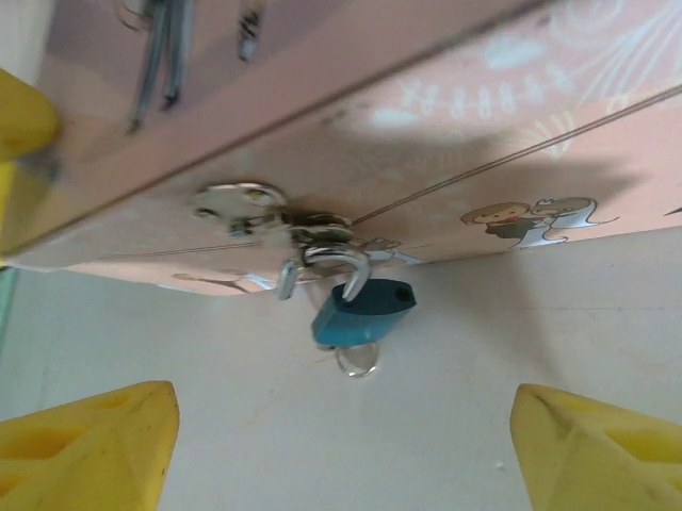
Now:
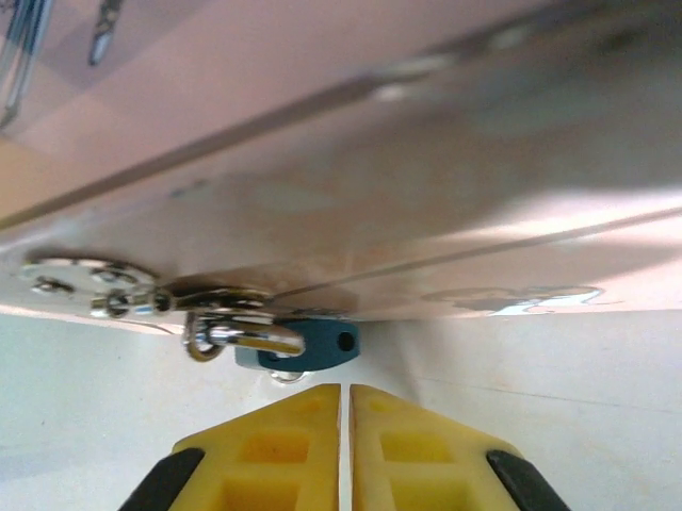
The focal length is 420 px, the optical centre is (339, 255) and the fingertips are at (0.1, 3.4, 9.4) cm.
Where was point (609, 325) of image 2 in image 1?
[612, 247]
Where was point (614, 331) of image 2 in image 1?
[616, 251]
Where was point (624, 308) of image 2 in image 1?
[622, 229]
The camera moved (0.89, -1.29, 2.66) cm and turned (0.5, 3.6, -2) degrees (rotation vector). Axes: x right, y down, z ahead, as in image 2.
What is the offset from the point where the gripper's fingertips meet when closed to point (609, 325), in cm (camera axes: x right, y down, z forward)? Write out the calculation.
Match in image 1: (612, 247)
Lens distortion: small
Corrected for the turn = (612, 247) rotated by (-0.5, -3.6, 2) degrees = (576, 260)
Disparity in y = 260 - 325 = -65 px
Pixels from centre = 260 - 255 = 5 px
Depth = (focal length × move down - pixels from centre × move ahead) / disparity = (420 × (-1.29) - 5 × 2.66) / (-65) = (-541.8 - 13.3) / (-65) = -555.1 / (-65) = 8.5 cm
Right of the camera = (x - centre x) × depth / focal length = (609 - 339) × 8.5 / 420 = 5.5 cm
Down from the camera = (y - centre y) × depth / focal length = (325 - 255) × 8.5 / 420 = 1.4 cm
From the fingertips = (right, down, depth) - fingertips = (5.5, 1.4, 8.5) - (0.1, 3.4, 9.4) = (5.4, -2.0, -0.9) cm
Between the fingers? no
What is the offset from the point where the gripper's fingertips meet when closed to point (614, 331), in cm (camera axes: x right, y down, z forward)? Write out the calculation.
Match in image 1: (616, 251)
Lens distortion: small
Corrected for the turn = (616, 251) rotated by (-0.5, -3.6, 2) degrees = (580, 264)
Disparity in y = 264 - 331 = -67 px
Pixels from centre = 264 - 255 = 9 px
Depth = (focal length × move down - pixels from centre × move ahead) / disparity = (420 × (-1.29) - 9 × 2.66) / (-67) = (-541.8 - 23.94) / (-67) = -565.74 / (-67) = 8.4 cm
Right of the camera = (x - centre x) × depth / focal length = (614 - 339) × 8.4 / 420 = 5.5 cm
Down from the camera = (y - centre y) × depth / focal length = (331 - 255) × 8.4 / 420 = 1.5 cm
From the fingertips = (right, down, depth) - fingertips = (5.5, 1.5, 8.4) - (0.1, 3.4, 9.4) = (5.4, -1.9, -1.0) cm
Between the fingers? no
